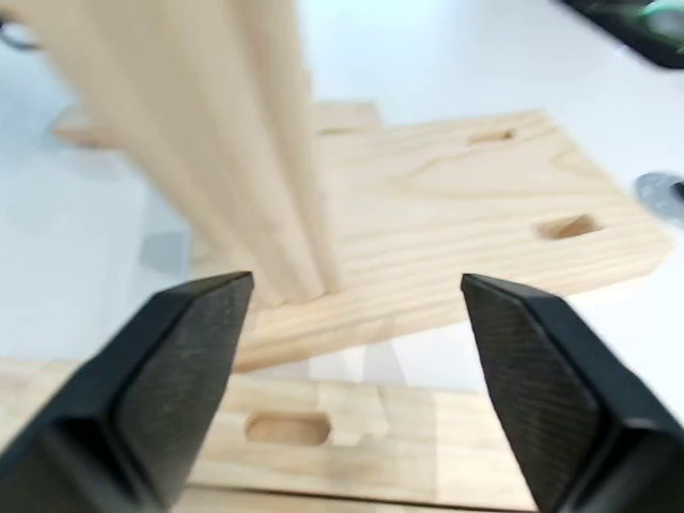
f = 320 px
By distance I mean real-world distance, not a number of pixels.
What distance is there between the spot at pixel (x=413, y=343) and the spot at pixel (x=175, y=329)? around 109 mm
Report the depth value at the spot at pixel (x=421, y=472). around 105 mm
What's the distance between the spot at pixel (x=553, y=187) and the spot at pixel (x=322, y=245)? around 145 mm
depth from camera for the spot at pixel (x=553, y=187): around 182 mm
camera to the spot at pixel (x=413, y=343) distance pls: around 149 mm
